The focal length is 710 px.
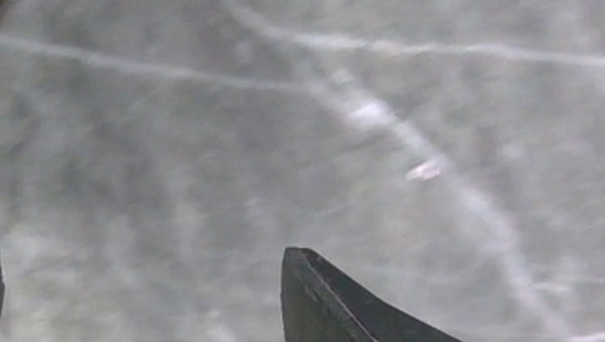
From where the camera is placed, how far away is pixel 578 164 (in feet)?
1.065

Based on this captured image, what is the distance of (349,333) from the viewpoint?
0.098m

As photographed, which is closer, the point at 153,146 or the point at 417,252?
the point at 153,146

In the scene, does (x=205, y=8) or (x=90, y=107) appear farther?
(x=205, y=8)

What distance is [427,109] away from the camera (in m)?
0.297

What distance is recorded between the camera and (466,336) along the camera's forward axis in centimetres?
29.6

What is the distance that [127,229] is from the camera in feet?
0.801

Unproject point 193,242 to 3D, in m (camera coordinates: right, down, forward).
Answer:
(-0.040, 0.026, 0.254)

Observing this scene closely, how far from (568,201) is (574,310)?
0.149 feet

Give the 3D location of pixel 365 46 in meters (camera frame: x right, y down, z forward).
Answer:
(0.023, -0.049, 0.289)

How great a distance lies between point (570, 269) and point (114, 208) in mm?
194

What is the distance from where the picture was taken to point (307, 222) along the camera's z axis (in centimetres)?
27.2

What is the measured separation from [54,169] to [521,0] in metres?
0.208

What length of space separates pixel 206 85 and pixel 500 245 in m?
0.138

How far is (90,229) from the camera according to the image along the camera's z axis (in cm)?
23.9

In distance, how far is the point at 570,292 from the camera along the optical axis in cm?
31.7

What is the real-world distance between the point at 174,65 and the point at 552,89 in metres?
0.164

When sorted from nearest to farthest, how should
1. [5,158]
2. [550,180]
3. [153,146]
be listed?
1. [5,158]
2. [153,146]
3. [550,180]

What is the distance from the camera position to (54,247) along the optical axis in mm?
233

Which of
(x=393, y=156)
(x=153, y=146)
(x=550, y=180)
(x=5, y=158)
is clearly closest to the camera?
(x=5, y=158)

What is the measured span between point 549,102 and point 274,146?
125mm

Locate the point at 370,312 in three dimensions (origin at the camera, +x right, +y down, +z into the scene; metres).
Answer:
(0.010, 0.021, 0.108)

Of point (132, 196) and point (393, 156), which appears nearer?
point (132, 196)
